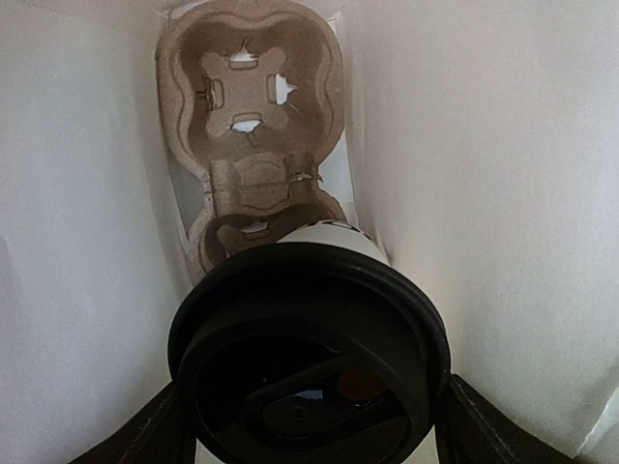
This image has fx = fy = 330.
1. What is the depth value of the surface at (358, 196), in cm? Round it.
24 cm
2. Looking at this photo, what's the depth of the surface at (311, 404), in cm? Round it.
8 cm
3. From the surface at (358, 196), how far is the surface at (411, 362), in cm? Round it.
18 cm
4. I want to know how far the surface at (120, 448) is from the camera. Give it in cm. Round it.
5 cm
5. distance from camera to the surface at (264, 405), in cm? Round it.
8 cm
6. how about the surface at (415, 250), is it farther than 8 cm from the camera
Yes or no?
Yes
